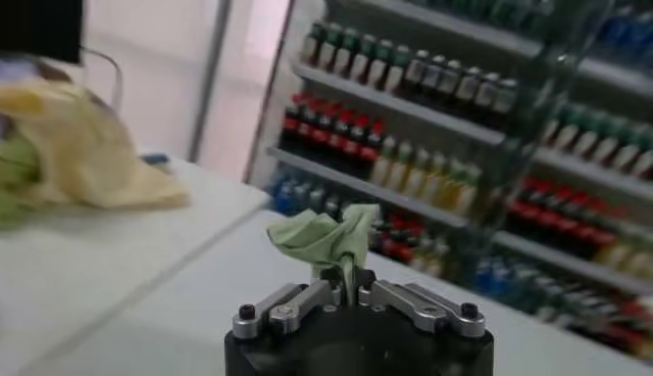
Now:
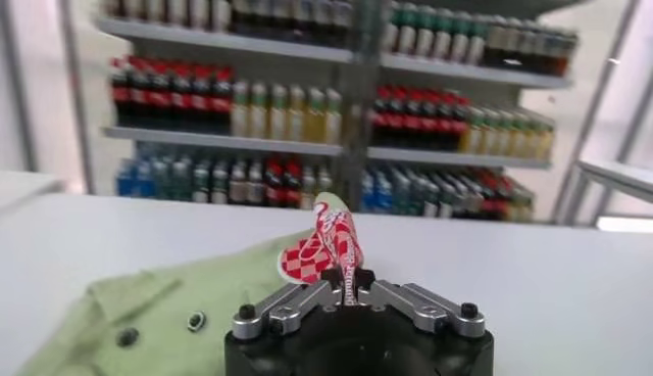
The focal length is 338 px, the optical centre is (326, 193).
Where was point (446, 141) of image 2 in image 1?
[582, 248]
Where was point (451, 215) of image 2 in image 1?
[567, 325]
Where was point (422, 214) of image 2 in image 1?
[534, 313]
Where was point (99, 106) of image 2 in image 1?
[269, 129]
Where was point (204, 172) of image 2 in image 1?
[334, 205]
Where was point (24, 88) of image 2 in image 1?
[210, 96]
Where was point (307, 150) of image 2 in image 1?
[433, 214]
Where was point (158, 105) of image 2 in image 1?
[314, 139]
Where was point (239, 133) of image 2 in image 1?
[375, 181]
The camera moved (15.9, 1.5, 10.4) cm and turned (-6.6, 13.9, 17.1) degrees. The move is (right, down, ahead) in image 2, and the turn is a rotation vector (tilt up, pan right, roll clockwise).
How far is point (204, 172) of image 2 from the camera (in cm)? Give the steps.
Match in image 1: (334, 205)
Lens distortion: small
Without the rotation = (334, 205) rotated by (6.6, -13.9, -17.1) degrees = (249, 176)
Disparity in x = 249 - 204 = 45 px
Pixels from centre = 249 - 326 = -77 px
Depth = (focal length · move right - pixels from centre · move ahead) / disparity = (338 · 15.9 - (-77) · 10.4) / 45 = (5374.2 - (-800.8)) / 45 = 6175 / 45 = 137.2 cm
